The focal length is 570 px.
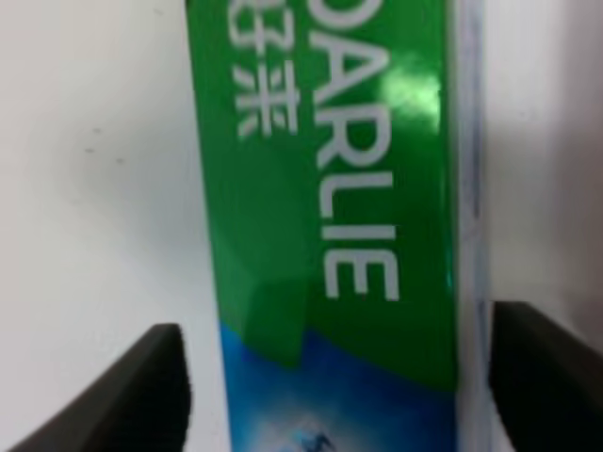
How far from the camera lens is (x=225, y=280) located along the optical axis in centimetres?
11.5

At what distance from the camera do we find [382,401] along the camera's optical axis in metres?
0.103

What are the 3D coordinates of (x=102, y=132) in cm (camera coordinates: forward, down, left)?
(19.9, -3.2, 6.9)

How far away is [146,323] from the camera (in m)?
0.197

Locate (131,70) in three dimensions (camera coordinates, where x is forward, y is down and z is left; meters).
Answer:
(0.190, -0.051, 0.057)

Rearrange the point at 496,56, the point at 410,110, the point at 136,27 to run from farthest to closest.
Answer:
the point at 136,27 > the point at 496,56 > the point at 410,110

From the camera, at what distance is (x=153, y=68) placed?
18.7cm

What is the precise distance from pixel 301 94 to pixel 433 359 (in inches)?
2.05

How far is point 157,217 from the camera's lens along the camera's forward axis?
0.192 metres

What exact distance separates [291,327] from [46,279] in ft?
0.476

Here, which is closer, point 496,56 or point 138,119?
point 496,56

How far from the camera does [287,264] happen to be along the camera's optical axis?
0.108 metres

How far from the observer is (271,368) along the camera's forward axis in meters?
0.111

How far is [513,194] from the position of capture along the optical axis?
0.488 ft

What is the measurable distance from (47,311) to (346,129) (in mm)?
166

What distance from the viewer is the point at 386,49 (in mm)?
96

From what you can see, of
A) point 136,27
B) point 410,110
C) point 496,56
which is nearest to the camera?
point 410,110

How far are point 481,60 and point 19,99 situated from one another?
0.166m

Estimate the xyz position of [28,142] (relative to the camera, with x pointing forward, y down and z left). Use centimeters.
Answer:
(21.6, -3.1, 10.2)

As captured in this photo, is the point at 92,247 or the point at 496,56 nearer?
the point at 496,56

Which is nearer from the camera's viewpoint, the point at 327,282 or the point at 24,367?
the point at 327,282

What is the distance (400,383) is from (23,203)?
0.573ft

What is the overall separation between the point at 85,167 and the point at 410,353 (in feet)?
0.487
